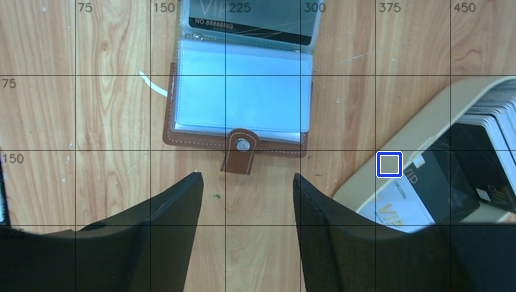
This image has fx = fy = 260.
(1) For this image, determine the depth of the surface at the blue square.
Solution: 19.6cm
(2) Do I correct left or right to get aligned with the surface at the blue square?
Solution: right
